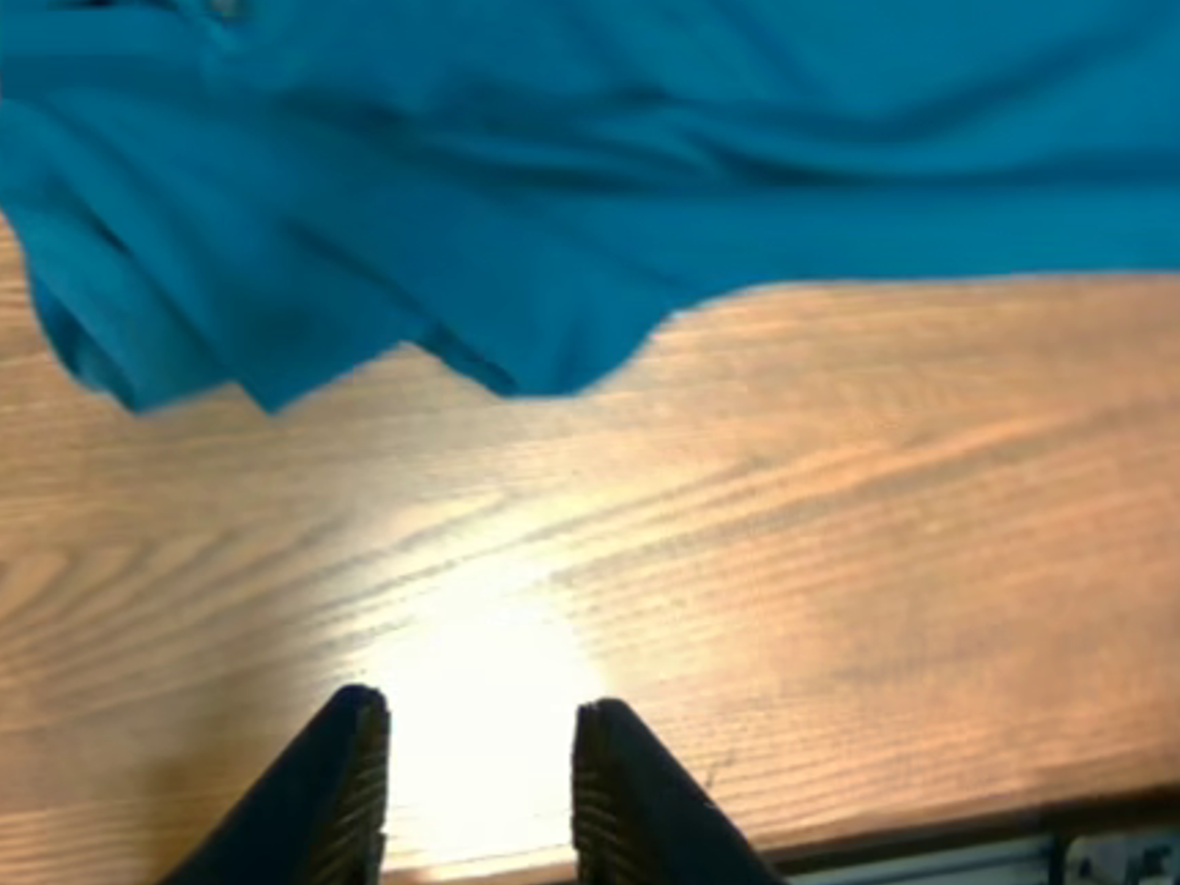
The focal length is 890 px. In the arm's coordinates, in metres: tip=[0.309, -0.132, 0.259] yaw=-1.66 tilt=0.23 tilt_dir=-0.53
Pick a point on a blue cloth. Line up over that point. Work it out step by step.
Blue cloth: at (458, 138)
Going straight down, the gripper lands at: (420, 336)
Offset right in the picture ≈ 0.014 m
Offset up in the picture ≈ 0.076 m
Picture right, in the arm's axes = (cos(yaw), sin(yaw)) = (cos(-1.66), sin(-1.66)) = (-0.089, -0.996)
Picture up, in the arm's axes = (-sin(yaw), cos(yaw)) = (0.996, -0.089)
Move = offset right * picture right + offset up * picture up = 0.014 * (-0.089, -0.996) + 0.076 * (0.996, -0.089) = (0.074, -0.021) m
Goal = tip + move = (0.309, -0.132) + (0.074, -0.021) = (0.383, -0.153) m
Length of the move = sqrt(0.074^2 + (-0.021)^2) = 0.077 m
Lined up before the move (within 0.02 m)? 0.077 >= 0.02, so no
